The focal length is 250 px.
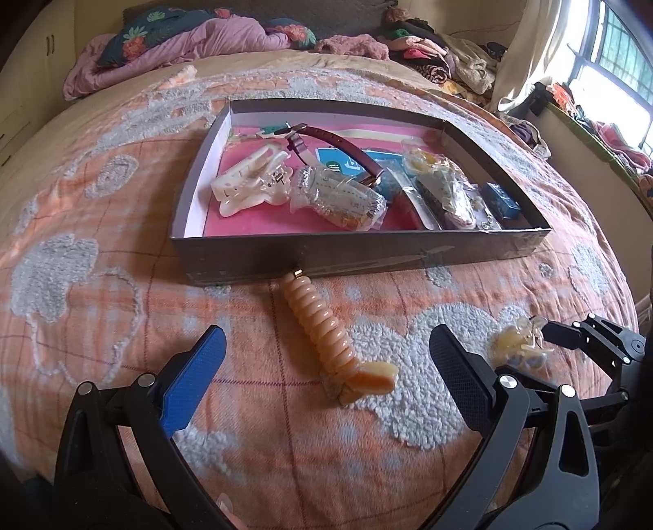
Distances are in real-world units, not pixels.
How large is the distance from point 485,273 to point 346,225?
0.119m

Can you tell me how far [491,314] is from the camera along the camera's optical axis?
0.506 feet

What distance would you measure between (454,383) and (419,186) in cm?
16.1

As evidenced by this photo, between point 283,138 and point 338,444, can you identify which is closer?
point 338,444

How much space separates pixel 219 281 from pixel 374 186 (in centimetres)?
12.7

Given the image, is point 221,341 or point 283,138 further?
point 283,138

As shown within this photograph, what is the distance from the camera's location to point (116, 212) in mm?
161

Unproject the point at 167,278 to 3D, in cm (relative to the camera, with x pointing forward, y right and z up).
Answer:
(13.1, -9.5, -1.1)

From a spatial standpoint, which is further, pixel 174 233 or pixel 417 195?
pixel 417 195

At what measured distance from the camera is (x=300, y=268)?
0.136 m

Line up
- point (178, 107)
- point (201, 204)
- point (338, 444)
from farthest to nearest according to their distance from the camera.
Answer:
1. point (178, 107)
2. point (201, 204)
3. point (338, 444)

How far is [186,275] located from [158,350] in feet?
0.158

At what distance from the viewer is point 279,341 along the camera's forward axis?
0.124 m

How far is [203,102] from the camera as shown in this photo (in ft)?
1.066

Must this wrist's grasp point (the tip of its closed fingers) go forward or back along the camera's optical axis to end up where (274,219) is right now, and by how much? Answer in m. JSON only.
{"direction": "forward", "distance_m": 0.040}

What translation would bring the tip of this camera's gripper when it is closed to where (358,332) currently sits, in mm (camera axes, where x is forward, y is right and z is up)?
(3, 18, -5)

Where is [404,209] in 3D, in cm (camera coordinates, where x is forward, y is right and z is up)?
(17.5, 5.7, 3.7)

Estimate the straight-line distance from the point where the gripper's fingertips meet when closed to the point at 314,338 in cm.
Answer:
1.4

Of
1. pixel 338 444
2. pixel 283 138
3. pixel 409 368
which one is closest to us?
pixel 338 444

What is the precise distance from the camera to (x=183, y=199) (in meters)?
0.126

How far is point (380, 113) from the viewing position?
28.3 centimetres

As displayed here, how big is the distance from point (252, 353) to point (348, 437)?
0.213ft

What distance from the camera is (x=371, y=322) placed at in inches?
5.44

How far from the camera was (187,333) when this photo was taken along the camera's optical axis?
11.6cm

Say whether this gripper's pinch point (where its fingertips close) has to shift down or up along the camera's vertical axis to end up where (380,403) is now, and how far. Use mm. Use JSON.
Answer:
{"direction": "down", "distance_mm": 39}

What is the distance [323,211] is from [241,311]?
0.274 ft

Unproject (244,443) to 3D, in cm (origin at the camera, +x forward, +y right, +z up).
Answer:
(9.1, -3.8, -8.7)
